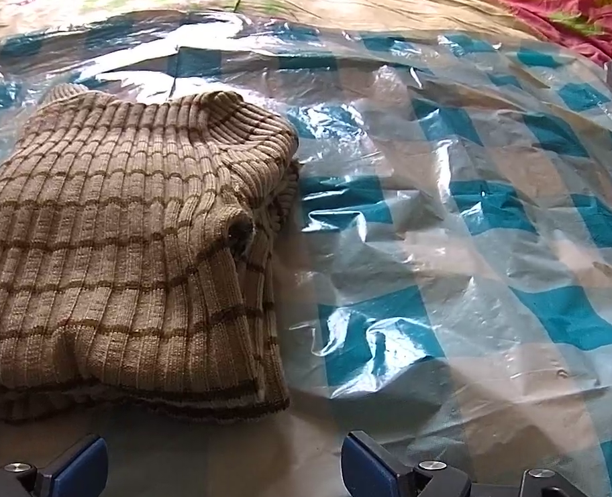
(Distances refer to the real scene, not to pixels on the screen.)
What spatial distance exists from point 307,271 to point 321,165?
107mm

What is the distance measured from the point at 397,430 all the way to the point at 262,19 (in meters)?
0.543

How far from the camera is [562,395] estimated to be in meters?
0.188

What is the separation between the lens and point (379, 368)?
22.2 centimetres

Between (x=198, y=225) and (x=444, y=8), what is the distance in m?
0.736

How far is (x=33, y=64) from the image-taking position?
49.6 cm

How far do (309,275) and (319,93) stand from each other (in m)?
0.231

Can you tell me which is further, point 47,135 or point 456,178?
point 456,178

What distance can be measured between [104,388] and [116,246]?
69mm

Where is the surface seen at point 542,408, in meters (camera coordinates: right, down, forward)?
(0.101, 0.062, 0.184)

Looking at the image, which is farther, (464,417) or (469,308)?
(469,308)

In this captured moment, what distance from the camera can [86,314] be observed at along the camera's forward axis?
7.29 inches

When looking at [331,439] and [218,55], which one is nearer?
[331,439]

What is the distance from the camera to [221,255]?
19.1cm

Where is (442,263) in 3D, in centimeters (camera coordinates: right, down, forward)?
(7.6, 0.7, 27.1)

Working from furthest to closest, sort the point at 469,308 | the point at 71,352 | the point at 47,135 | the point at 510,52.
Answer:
the point at 510,52 → the point at 47,135 → the point at 469,308 → the point at 71,352

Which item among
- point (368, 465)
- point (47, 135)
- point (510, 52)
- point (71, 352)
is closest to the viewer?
point (368, 465)

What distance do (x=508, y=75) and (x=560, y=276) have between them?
13.32 inches

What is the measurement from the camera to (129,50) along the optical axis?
0.512 metres

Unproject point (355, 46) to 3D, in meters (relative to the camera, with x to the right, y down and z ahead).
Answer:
(0.065, -0.240, 0.560)

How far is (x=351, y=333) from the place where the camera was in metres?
0.243

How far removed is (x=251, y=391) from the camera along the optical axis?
17.6 centimetres

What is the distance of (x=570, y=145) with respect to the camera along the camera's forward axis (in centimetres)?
41.5
